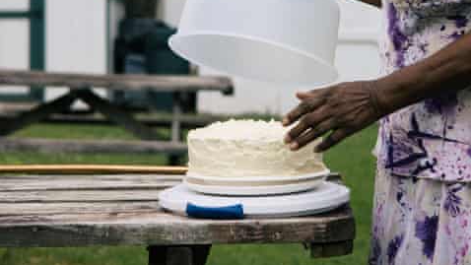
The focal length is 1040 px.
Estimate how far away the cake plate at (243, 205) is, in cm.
215.8
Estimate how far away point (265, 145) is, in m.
2.26
